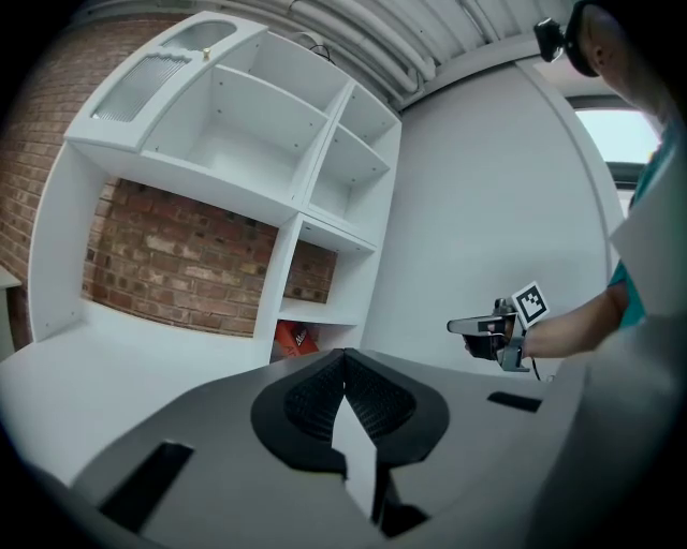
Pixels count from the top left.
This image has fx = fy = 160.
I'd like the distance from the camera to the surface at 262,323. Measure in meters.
From the lens, the surface at 262,323 is about 0.424m away.
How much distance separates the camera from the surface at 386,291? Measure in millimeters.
The estimated depth of the surface at 386,291 from the camera is 880mm.
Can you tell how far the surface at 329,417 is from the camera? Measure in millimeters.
The surface at 329,417 appears at a camera distance of 79mm.
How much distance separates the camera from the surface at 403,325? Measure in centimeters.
The surface at 403,325 appears at a camera distance of 76.2cm.
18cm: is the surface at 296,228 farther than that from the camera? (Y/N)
Y.
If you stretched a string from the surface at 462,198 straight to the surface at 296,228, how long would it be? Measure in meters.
The surface at 462,198 and the surface at 296,228 are 0.793m apart.
